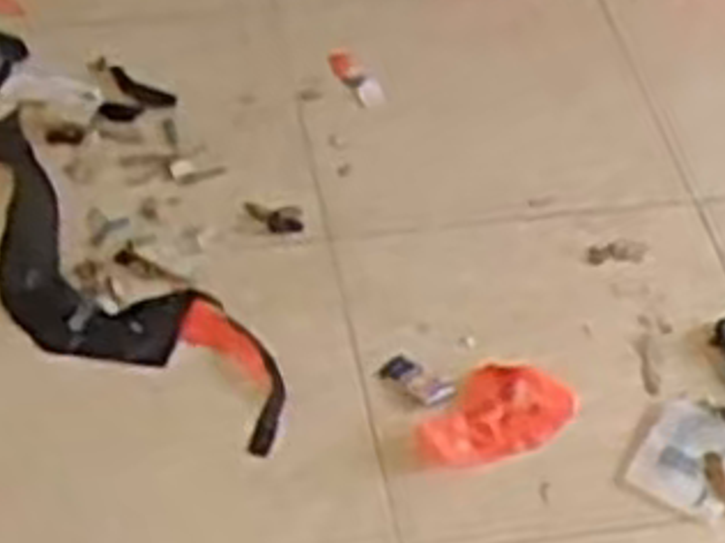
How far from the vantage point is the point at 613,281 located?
1.170m

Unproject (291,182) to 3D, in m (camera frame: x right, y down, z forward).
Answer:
(-0.053, -0.066, 1.185)

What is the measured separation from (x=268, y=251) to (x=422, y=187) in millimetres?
139

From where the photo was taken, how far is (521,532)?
101.5cm

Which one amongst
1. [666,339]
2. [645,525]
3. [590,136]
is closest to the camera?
[645,525]

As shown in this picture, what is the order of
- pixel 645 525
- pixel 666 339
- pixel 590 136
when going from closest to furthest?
1. pixel 645 525
2. pixel 666 339
3. pixel 590 136

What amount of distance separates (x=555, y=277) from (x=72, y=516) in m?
0.399

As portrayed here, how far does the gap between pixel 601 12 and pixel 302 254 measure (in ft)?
1.350

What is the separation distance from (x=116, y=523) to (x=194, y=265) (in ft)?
0.688

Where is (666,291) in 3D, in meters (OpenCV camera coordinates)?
(0.225, 0.015, 1.168)

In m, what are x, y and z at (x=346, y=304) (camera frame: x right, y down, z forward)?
(-0.011, 0.024, 1.112)

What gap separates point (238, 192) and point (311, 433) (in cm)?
21.9

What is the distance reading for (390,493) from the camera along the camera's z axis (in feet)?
3.353

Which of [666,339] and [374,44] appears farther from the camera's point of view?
[374,44]

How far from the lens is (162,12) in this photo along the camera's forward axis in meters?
1.270

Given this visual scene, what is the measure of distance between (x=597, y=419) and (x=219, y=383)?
257mm

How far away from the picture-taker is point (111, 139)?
1172 mm

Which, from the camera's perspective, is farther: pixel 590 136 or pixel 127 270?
pixel 590 136

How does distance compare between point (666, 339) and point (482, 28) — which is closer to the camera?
point (666, 339)

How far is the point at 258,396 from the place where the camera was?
41.30 inches

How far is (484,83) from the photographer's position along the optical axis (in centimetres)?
129.1

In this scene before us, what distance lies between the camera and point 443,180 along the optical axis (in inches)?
47.66

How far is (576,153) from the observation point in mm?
1247
